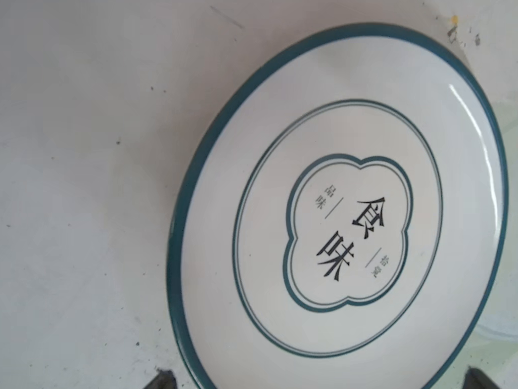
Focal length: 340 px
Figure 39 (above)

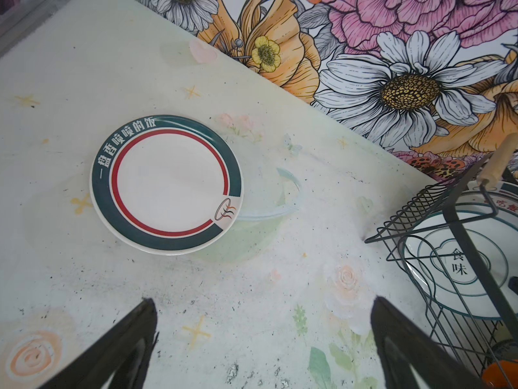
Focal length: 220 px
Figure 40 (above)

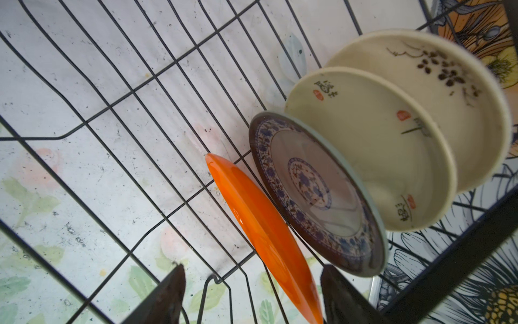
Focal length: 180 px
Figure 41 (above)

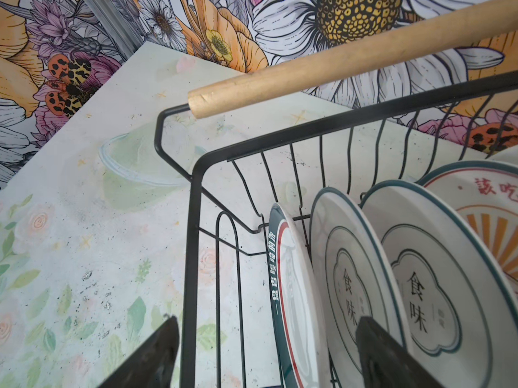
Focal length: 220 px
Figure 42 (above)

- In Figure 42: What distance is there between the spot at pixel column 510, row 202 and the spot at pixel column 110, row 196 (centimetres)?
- 53.0 cm
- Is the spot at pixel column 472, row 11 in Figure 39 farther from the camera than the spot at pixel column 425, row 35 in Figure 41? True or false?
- True
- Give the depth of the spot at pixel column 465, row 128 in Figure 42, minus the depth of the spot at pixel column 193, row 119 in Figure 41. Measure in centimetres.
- 8.0 cm
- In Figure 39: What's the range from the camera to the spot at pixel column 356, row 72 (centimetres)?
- 14.2 cm
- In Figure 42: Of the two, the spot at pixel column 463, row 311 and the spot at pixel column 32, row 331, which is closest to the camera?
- The spot at pixel column 463, row 311
